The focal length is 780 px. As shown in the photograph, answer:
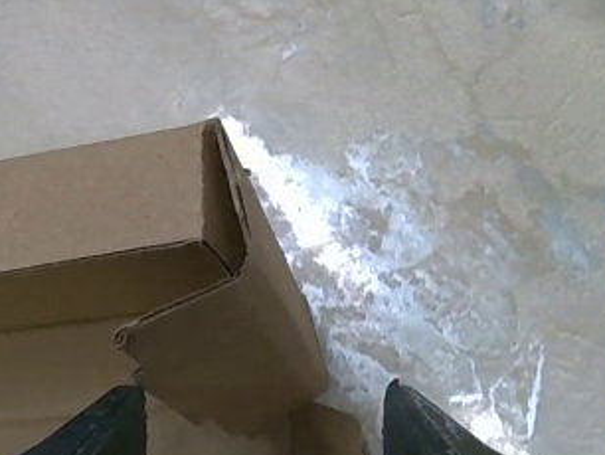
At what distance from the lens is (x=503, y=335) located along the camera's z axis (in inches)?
7.49

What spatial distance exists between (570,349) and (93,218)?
12.1cm

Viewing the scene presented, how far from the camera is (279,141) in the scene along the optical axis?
21.6 centimetres

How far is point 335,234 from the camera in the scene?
0.205 m

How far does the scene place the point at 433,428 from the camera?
0.115 metres

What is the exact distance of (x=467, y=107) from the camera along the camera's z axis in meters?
0.211

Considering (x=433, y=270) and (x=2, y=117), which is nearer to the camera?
(x=433, y=270)

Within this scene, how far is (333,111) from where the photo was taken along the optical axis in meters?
0.216

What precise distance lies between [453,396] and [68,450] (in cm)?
11.0

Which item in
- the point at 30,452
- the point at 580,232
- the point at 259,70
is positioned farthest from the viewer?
the point at 259,70

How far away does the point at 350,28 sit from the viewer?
0.733 feet

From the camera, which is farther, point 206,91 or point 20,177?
point 206,91

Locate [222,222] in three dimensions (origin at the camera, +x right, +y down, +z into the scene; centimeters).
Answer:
(-1.3, -0.1, 12.4)

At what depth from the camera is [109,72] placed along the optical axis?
23.2 centimetres

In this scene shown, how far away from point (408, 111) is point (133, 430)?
119 millimetres

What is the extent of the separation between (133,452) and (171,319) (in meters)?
0.027

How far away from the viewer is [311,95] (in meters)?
0.219

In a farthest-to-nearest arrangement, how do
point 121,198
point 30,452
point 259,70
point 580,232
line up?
point 259,70, point 580,232, point 121,198, point 30,452

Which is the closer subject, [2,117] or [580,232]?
[580,232]

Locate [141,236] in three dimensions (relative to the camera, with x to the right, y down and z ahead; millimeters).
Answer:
(-25, 1, 118)

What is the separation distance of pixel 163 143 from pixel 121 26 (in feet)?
0.404

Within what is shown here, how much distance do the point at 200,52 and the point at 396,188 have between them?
7.1 cm

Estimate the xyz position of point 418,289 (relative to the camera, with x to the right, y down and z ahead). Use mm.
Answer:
(29, 16, 197)
